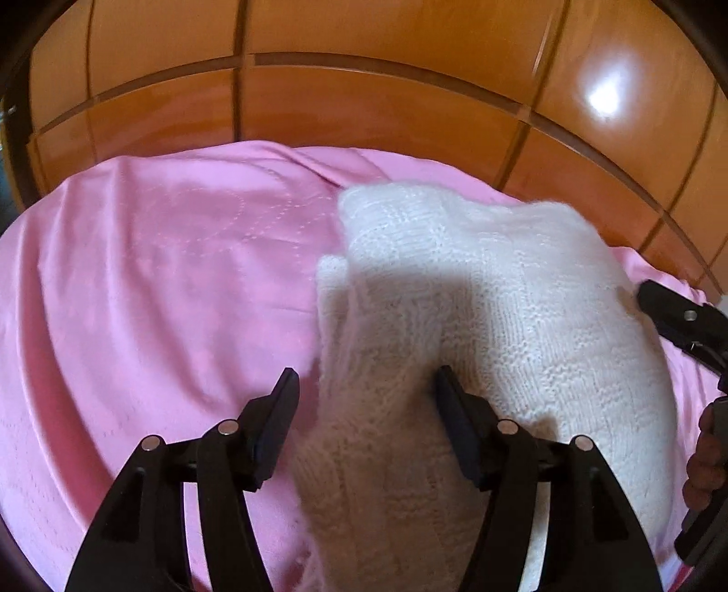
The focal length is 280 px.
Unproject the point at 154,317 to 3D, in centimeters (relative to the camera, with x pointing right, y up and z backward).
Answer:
(-13.5, -1.0, -14.5)

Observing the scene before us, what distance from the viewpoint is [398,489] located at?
0.08 m

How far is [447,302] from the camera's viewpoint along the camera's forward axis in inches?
4.73

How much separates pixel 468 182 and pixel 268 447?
35.8 centimetres

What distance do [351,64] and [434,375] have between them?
36.4 centimetres

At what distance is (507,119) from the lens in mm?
277

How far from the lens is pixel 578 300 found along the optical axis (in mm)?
118

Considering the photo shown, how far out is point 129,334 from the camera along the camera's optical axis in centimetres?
13.3

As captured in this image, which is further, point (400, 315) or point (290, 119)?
point (290, 119)

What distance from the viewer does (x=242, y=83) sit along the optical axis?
27.4cm

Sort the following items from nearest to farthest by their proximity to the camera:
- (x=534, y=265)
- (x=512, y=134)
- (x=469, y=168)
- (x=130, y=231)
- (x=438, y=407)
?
(x=438, y=407), (x=534, y=265), (x=130, y=231), (x=512, y=134), (x=469, y=168)

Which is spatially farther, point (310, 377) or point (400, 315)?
point (310, 377)

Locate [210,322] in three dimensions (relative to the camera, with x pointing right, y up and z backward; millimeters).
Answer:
(-93, -12, -153)

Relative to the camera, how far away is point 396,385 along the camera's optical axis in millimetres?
99

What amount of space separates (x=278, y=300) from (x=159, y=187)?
8.97 inches

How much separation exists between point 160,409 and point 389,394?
12.4 centimetres

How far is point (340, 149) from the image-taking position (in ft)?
1.02
